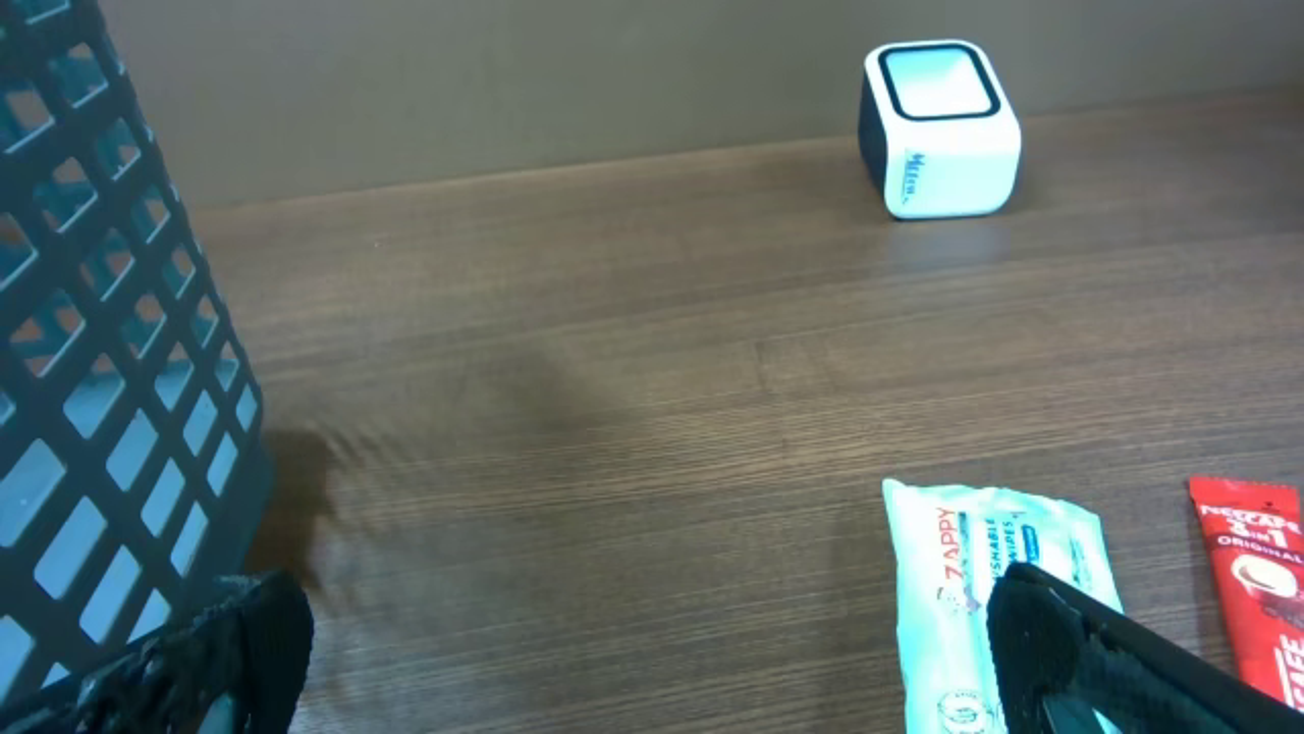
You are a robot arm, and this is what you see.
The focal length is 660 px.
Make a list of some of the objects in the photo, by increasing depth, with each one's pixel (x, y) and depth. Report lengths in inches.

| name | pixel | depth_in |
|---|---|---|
| gray plastic basket | [135, 472] | 8.1 |
| white and teal packet | [952, 543] | 9.2 |
| red coffee sachet | [1254, 539] | 9.7 |
| white cube speaker | [940, 135] | 17.2 |

